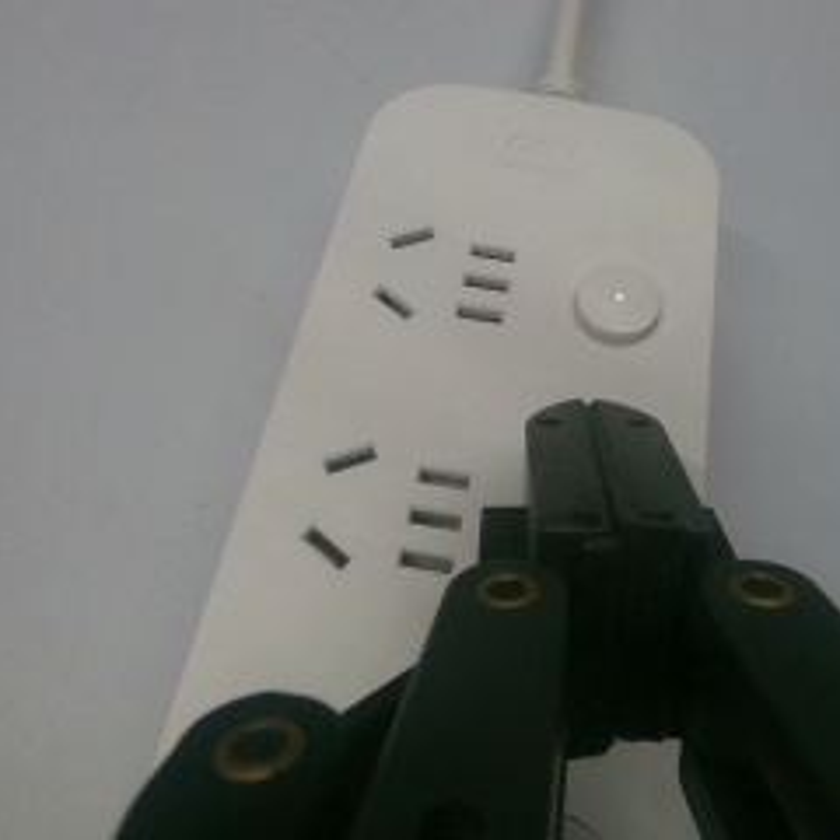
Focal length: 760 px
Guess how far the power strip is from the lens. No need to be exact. 12 cm
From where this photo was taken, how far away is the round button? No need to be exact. 13 cm
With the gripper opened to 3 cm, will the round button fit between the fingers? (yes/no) yes
